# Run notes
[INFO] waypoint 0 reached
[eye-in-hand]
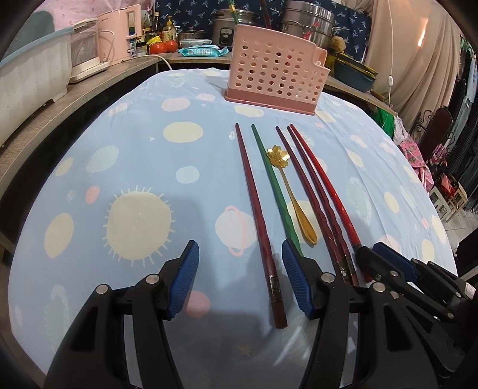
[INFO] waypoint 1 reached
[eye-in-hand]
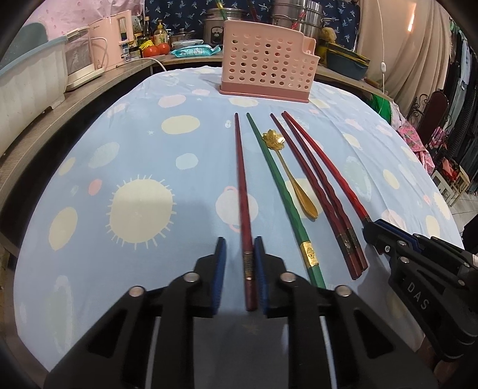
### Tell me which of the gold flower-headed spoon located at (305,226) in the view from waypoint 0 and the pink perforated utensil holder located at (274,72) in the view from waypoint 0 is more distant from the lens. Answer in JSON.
{"value": "pink perforated utensil holder"}

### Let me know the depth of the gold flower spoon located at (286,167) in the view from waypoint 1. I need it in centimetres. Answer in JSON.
{"value_cm": 18.5}

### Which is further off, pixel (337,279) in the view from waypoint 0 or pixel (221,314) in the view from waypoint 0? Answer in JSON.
{"value": "pixel (221,314) in the view from waypoint 0"}

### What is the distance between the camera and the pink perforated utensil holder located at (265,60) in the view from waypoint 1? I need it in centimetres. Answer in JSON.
{"value_cm": 26.0}

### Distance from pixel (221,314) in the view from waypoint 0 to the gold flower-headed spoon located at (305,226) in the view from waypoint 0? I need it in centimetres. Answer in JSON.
{"value_cm": 10.1}

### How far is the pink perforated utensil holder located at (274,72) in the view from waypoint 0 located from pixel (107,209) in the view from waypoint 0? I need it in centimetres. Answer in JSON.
{"value_cm": 31.3}

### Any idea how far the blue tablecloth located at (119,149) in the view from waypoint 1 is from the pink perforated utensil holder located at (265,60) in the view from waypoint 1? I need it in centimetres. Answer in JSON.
{"value_cm": 27.5}

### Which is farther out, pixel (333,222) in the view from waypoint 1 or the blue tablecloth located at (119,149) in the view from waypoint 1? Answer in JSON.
{"value": "blue tablecloth located at (119,149) in the view from waypoint 1"}

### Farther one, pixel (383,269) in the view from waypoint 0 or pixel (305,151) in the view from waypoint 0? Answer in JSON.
{"value": "pixel (305,151) in the view from waypoint 0"}

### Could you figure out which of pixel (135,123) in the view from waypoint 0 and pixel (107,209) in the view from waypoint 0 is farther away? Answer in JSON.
{"value": "pixel (135,123) in the view from waypoint 0"}

